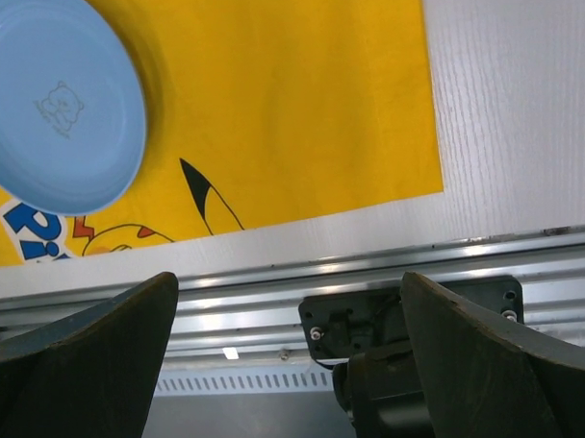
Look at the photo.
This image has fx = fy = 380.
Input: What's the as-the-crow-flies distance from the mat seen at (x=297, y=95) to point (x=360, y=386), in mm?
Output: 219 millimetres
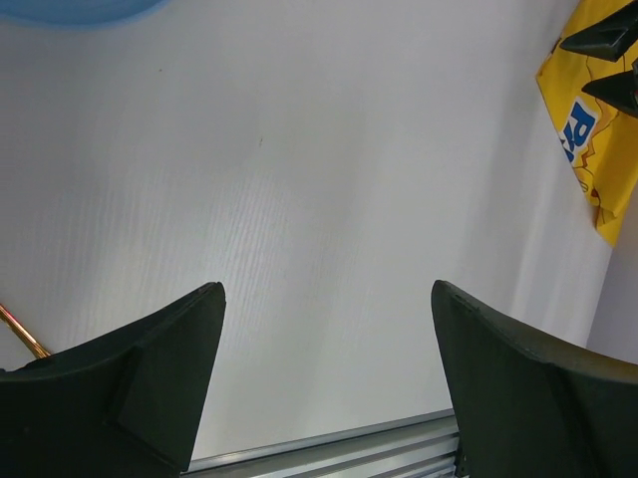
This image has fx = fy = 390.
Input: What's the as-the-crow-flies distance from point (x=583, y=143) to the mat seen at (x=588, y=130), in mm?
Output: 21 millimetres
